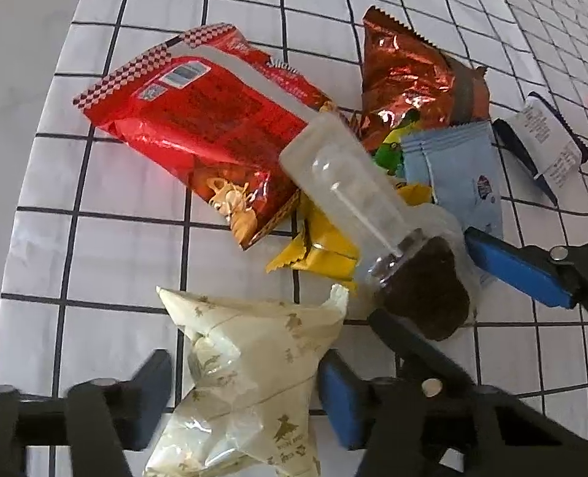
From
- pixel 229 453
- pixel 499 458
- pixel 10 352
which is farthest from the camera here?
pixel 10 352

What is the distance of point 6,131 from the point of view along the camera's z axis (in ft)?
0.591

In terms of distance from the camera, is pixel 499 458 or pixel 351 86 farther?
pixel 351 86

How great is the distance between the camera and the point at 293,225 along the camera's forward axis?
7.97 inches

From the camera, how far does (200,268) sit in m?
0.185

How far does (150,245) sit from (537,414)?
15.3 centimetres

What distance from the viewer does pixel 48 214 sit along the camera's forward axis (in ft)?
0.568

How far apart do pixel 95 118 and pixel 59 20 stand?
92 mm

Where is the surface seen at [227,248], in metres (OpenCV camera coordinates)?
(-0.028, 0.004, 0.192)

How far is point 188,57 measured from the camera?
199 mm

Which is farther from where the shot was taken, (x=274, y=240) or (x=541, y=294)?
(x=274, y=240)

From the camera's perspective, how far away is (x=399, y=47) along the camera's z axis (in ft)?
0.670

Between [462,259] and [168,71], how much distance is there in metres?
0.154

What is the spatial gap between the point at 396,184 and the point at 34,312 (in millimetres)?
151

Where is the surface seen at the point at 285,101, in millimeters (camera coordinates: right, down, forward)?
(-3, -60, 194)

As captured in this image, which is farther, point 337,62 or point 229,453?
point 337,62

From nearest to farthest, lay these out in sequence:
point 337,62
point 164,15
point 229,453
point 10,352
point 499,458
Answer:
point 499,458 → point 229,453 → point 10,352 → point 164,15 → point 337,62

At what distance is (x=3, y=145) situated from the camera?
0.583 feet

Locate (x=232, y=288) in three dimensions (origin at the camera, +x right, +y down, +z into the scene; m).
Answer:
(-0.025, 0.020, 0.186)

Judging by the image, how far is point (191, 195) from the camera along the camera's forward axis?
19.6 cm

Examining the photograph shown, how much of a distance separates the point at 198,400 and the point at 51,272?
0.084 meters

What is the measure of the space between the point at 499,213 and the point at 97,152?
18.9 centimetres

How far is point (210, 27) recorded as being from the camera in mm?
222
